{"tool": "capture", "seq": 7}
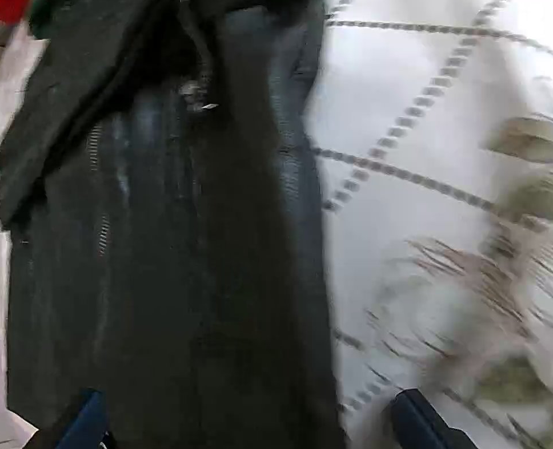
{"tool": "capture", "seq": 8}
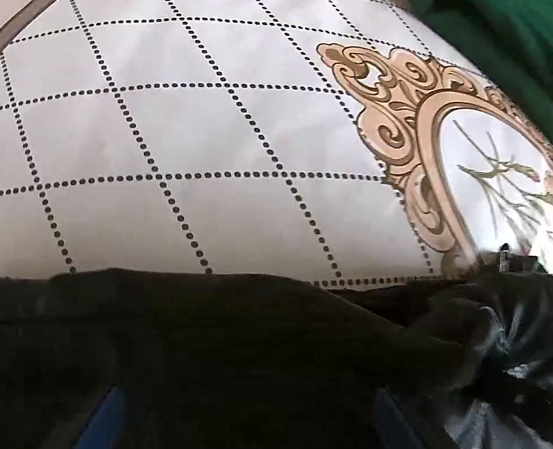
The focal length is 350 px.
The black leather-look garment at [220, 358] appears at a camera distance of 0.142 metres.
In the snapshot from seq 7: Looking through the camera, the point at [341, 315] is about 0.131 metres away.
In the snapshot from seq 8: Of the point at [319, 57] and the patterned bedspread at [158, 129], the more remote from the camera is the point at [319, 57].
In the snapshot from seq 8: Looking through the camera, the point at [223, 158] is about 0.192 metres away.
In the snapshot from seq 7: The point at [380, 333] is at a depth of 0.121 metres.
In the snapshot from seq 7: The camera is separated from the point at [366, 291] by 0.126 metres.
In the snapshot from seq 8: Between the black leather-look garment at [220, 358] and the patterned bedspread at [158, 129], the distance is 0.128 metres.
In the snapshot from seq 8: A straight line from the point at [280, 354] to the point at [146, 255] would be 0.082 metres long.
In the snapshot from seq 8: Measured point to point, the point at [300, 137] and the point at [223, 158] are 0.048 metres apart.
